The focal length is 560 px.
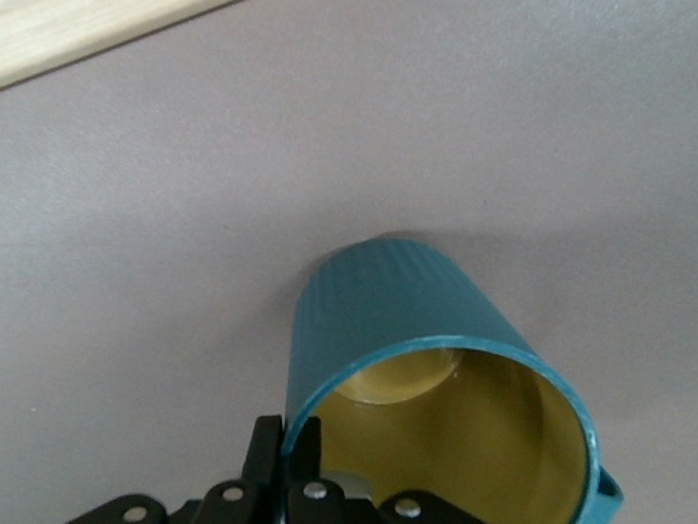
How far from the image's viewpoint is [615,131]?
217mm

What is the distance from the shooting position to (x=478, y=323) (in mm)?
150

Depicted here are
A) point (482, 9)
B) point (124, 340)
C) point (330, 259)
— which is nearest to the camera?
point (482, 9)

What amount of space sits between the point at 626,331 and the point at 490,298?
5.9 centimetres

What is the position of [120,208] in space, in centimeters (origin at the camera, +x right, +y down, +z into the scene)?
(-10.0, -2.4, 23.9)

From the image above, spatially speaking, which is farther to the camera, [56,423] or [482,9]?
[56,423]

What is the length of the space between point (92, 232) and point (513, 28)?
19.5 centimetres

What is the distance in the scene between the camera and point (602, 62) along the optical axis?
0.211 metres

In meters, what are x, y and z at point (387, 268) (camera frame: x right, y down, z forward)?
(0.013, 0.002, 0.194)

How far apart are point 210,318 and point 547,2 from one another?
0.188 m

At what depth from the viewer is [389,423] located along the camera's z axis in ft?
0.769

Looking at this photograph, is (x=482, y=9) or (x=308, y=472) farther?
(x=482, y=9)

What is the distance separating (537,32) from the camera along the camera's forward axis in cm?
21.0

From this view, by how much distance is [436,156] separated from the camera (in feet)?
0.726

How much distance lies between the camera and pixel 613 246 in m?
0.228

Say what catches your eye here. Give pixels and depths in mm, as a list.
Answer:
- dark teal cup [436, 328]: 142 mm

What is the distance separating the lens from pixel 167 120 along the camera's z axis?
0.743 feet

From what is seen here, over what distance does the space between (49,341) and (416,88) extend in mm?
205
